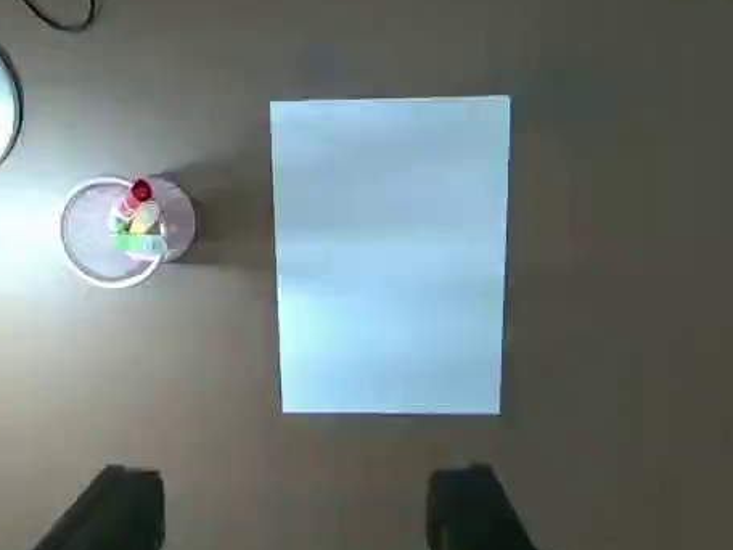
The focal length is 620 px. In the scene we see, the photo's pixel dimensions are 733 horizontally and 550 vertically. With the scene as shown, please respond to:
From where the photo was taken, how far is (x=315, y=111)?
0.558 metres

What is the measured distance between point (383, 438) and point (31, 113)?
1.492 feet

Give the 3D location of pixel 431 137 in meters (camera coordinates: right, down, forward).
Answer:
(0.058, -0.123, 0.560)

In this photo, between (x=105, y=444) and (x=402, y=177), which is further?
(x=105, y=444)

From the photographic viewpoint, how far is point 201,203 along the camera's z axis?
575 millimetres

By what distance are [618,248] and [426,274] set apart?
0.176m

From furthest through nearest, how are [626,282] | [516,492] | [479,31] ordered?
[516,492] → [626,282] → [479,31]

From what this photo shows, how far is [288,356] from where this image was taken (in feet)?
1.972

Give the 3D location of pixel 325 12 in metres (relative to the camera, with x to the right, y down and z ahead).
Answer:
(-0.036, -0.230, 0.543)

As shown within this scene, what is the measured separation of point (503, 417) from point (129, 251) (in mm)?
380

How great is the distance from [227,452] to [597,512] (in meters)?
0.377

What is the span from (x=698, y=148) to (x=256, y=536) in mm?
566

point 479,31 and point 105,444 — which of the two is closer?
point 479,31

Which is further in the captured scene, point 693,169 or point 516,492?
point 516,492

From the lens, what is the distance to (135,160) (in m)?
0.568

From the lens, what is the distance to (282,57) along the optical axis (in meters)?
0.550

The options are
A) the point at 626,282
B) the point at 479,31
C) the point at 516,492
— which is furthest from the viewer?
the point at 516,492

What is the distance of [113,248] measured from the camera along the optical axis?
1.766ft

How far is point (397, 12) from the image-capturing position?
1.779ft

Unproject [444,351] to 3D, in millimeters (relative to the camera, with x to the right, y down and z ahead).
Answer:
(74, 73, 599)

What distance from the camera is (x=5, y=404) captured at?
24.16 inches

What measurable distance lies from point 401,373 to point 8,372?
39.3cm

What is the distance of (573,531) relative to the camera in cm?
63.4
